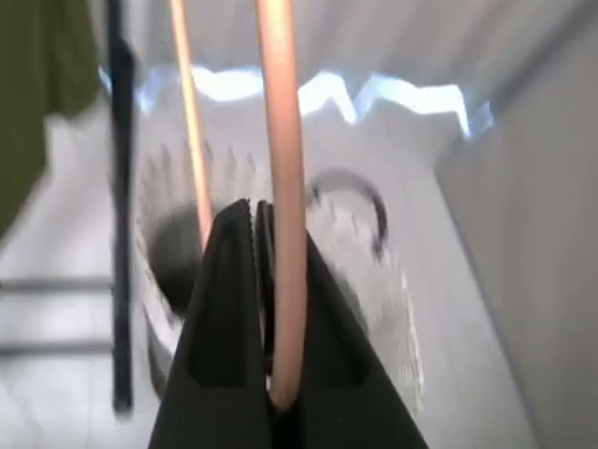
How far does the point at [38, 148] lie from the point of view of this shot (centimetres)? 68 cm.
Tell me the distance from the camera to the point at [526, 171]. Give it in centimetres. 138 cm.
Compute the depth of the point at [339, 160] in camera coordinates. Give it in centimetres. 158 cm.
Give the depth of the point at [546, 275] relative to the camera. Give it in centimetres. 132 cm.
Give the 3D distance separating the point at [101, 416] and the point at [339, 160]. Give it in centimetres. 96 cm.
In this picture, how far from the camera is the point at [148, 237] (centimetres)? 85 cm.
